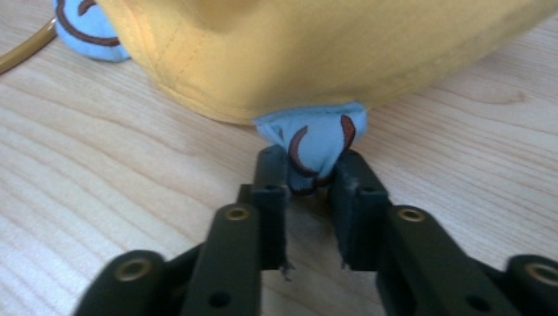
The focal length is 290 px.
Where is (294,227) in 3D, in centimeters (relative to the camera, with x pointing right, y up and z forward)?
(0.6, -2.6, 10.8)

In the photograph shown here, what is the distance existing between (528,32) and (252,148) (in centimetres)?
15.8

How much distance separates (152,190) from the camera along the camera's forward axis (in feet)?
0.372

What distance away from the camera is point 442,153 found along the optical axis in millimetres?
122

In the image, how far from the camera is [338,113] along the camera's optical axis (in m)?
0.087

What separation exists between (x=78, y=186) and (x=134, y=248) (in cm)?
3.6

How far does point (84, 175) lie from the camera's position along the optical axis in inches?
4.54

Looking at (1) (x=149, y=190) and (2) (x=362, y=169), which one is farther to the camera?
(1) (x=149, y=190)

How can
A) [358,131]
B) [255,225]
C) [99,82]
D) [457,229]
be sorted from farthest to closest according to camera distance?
[99,82] > [457,229] > [358,131] > [255,225]

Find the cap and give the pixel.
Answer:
[316, 45]

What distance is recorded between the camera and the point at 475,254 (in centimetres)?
10.5

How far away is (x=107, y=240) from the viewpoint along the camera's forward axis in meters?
0.105

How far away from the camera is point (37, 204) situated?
0.362ft

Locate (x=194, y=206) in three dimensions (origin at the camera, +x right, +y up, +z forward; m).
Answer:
(-0.033, -0.019, 0.111)

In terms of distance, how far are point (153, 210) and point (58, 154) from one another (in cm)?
5.0

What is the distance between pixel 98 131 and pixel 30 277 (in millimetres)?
59

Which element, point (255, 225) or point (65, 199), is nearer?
point (255, 225)

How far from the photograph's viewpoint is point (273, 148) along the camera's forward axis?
0.094 meters
